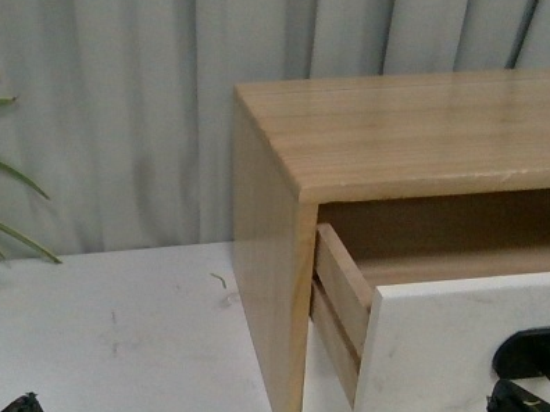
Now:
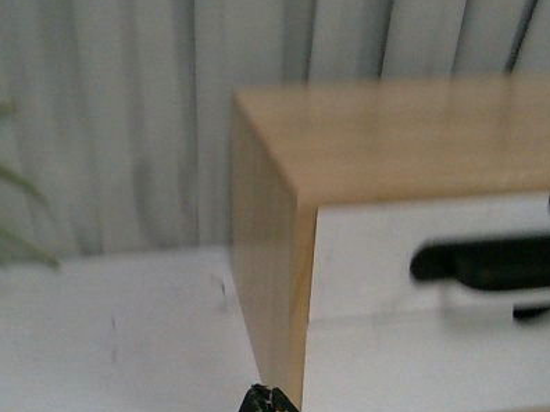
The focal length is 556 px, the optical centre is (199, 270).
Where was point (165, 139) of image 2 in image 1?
[166, 135]
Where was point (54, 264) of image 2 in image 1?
[55, 260]
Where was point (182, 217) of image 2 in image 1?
[183, 213]
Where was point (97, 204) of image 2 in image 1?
[98, 200]
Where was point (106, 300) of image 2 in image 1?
[106, 296]
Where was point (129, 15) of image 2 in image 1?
[131, 10]
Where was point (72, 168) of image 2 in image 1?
[73, 164]
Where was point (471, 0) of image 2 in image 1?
out of view
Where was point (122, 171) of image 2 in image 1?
[123, 167]
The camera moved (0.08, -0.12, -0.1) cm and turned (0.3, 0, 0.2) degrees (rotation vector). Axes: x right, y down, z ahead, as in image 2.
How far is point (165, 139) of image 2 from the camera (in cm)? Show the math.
In image 1: (166, 135)
Lens distortion: small
With the camera's turn undone = (166, 135) rotated by (-0.3, 0, -0.2) degrees = (166, 138)
Shift in x = 166 - 165 = 1 px, too small to triangulate
Depth ≈ 61.0 cm
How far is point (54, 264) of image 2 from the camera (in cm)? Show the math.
In image 1: (55, 260)
Lens distortion: small
With the camera's turn undone = (55, 260) rotated by (-0.3, 0, -0.2) degrees = (55, 263)
Shift in x = 55 - 54 = 1 px, too small to triangulate
Depth ≈ 66.3 cm
